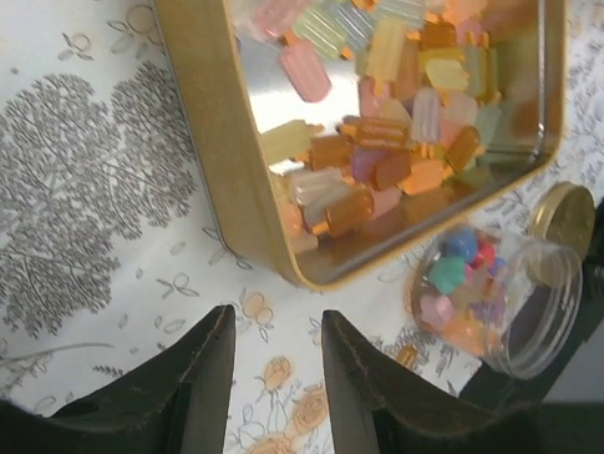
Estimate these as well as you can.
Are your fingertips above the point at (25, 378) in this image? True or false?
True.
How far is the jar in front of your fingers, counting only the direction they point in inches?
Approximately 3.3 inches.
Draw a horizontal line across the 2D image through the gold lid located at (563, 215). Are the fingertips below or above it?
Below.
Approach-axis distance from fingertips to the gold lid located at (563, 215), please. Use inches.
Approximately 7.3 inches.
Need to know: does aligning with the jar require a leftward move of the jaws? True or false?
False.
